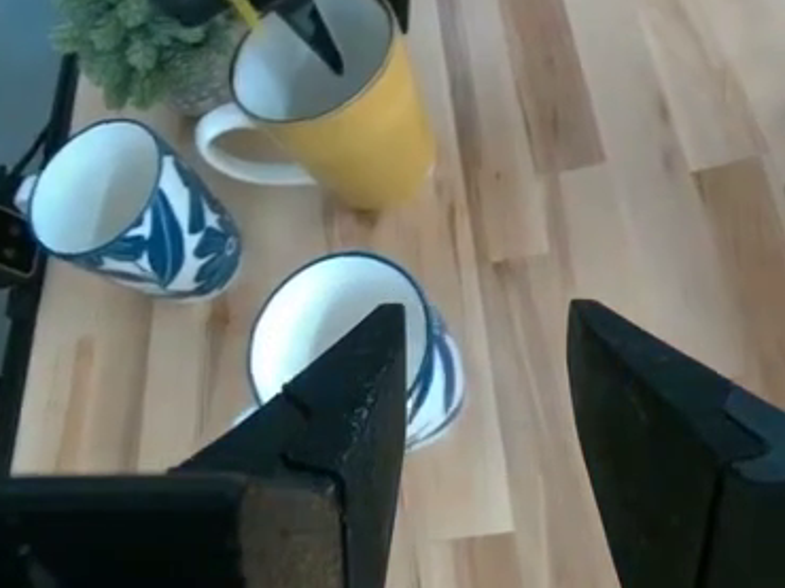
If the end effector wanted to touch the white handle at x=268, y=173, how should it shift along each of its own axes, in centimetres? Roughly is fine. Left by 11 centimeters, down by 8 centimeters, forward by 33 centimeters.
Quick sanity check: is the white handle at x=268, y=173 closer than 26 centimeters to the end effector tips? No.
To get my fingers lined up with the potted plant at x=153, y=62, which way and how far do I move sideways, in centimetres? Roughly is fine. Left by 18 centimeters.
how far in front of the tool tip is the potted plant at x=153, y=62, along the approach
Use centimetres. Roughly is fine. 34 centimeters.
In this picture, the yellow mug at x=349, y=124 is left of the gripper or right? Left.
